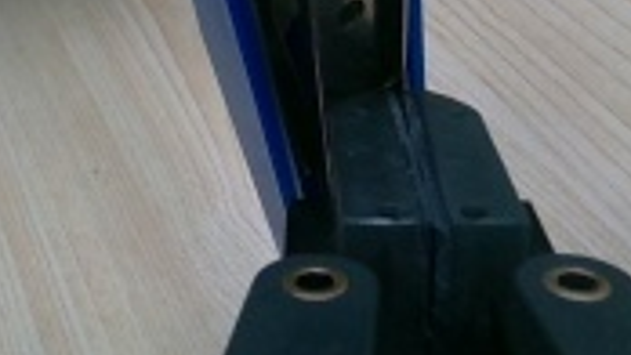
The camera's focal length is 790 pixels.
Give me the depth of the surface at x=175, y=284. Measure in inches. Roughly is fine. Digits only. 8
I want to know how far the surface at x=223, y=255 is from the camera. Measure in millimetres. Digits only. 195
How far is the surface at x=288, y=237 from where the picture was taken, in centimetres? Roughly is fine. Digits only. 9
